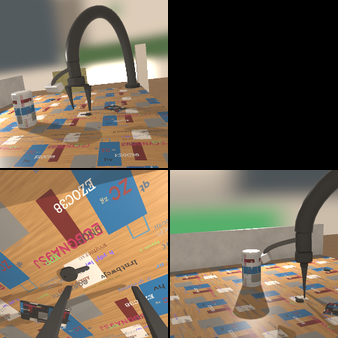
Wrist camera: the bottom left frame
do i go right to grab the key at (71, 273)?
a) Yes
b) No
b

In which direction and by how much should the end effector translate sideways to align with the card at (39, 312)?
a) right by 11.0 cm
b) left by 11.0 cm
b

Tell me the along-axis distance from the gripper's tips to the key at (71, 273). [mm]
6 mm

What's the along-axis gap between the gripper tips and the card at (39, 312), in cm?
1.3 cm

